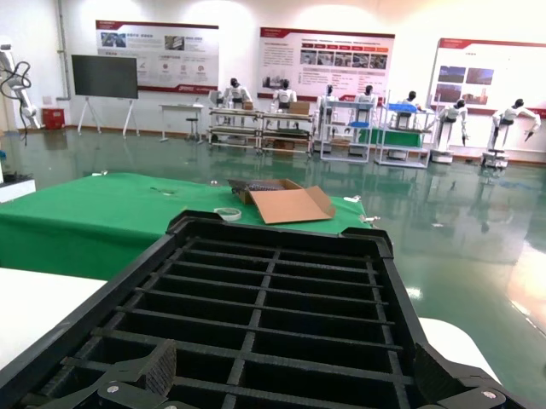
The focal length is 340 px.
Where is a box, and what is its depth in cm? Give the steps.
Pixel: (294, 204)
Edge pixels: (258, 208), (331, 201)
Span in pixels = sqrt((331 - 258)^2 + (208 - 201)^2) = 73 px
Actual span ≈ 25.4 cm
Depth = focal length * actual span / span in pixels = 340 * 25.4 / 73 = 118.3 cm
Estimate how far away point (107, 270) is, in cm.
97.7
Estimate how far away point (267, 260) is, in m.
0.48
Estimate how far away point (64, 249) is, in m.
0.98
